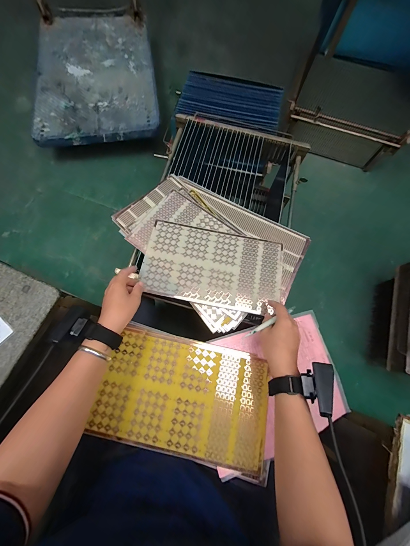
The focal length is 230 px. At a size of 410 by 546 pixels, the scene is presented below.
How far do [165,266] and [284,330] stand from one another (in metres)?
0.28

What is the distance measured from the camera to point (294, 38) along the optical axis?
1.51 m

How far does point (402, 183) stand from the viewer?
3.979 ft

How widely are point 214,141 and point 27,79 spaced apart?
1.48 meters

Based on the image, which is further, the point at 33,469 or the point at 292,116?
the point at 292,116

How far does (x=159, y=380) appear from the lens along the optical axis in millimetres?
430

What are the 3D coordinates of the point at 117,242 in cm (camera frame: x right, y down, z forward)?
(-40.6, -13.9, 105.4)

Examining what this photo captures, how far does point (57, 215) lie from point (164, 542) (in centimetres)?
120.7

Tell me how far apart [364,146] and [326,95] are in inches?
12.59

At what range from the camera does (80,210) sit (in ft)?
3.60

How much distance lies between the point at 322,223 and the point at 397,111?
55.6 cm

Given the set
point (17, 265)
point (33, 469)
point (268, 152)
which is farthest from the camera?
point (17, 265)

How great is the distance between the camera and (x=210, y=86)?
91.6 centimetres

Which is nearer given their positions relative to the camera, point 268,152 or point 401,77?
point 268,152

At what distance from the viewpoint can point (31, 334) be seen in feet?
1.43

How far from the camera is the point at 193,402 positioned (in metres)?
0.42

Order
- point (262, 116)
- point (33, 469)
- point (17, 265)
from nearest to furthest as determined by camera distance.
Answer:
point (33, 469)
point (262, 116)
point (17, 265)

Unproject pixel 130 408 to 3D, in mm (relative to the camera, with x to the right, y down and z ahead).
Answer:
(-134, 243, 410)

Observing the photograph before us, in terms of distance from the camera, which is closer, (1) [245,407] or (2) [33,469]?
(2) [33,469]

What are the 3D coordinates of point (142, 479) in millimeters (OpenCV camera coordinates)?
(-90, 296, 326)

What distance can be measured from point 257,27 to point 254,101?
3.865 feet

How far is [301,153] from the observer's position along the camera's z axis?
0.69 meters

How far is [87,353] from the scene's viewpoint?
13.74 inches
